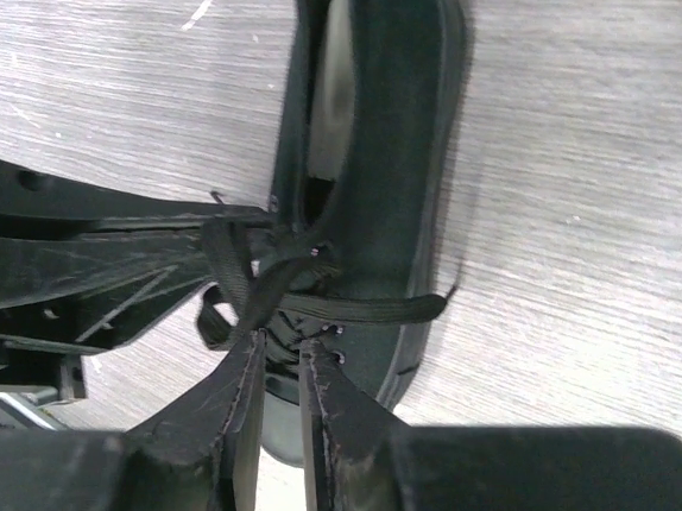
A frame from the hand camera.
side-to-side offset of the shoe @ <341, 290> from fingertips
2.5 centimeters right

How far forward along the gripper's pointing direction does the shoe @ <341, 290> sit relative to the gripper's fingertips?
5.8 centimeters

